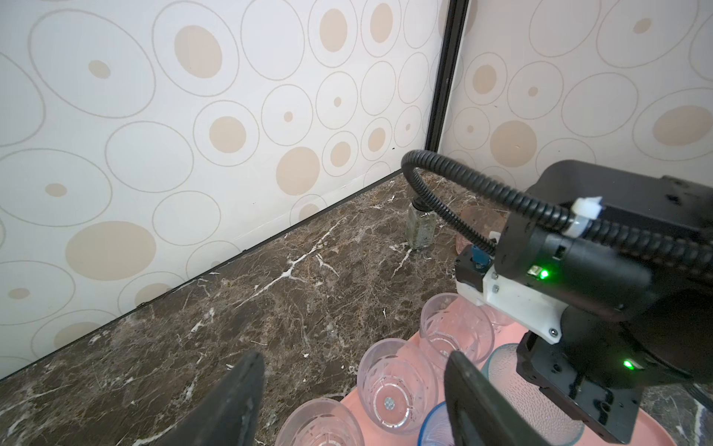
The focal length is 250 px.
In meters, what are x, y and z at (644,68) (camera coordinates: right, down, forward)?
(0.466, -0.231, 0.400)

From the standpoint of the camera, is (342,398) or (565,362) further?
(342,398)

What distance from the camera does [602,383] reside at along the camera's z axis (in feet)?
0.574

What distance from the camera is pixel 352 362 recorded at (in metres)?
0.361

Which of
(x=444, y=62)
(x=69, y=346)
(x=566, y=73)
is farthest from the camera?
(x=444, y=62)

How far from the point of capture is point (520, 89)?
545mm

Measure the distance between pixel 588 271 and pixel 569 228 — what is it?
2.5 centimetres

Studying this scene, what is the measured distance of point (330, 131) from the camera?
1.782 ft

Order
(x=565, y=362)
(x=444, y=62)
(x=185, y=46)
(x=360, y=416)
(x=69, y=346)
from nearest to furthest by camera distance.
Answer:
(x=565, y=362), (x=360, y=416), (x=185, y=46), (x=69, y=346), (x=444, y=62)

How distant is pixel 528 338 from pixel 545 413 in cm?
6.9

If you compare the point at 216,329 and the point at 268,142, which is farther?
the point at 268,142

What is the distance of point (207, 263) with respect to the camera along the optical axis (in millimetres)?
507

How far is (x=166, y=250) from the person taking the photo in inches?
17.72

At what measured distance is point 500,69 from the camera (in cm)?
55.9

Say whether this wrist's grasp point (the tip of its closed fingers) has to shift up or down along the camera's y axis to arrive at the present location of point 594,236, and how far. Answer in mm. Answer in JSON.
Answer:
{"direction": "up", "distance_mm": 45}

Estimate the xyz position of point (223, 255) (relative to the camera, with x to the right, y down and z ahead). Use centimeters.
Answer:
(-27.1, 6.3, 52.1)

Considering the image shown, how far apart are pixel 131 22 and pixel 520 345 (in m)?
0.528

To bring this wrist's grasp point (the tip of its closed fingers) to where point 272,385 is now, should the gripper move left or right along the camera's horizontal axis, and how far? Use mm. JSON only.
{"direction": "left", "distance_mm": 112}

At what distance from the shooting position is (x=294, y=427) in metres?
0.249

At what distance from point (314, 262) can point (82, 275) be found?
36.0cm

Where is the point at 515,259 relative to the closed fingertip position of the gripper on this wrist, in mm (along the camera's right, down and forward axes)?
(93, -32, 49)

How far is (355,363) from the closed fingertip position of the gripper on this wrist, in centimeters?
30.0

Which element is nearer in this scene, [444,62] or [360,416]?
[360,416]

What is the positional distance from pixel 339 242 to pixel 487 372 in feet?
1.118

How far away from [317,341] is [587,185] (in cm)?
36.5

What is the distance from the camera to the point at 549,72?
49.4cm

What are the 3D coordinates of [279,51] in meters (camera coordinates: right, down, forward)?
(-0.121, -0.262, 0.408)
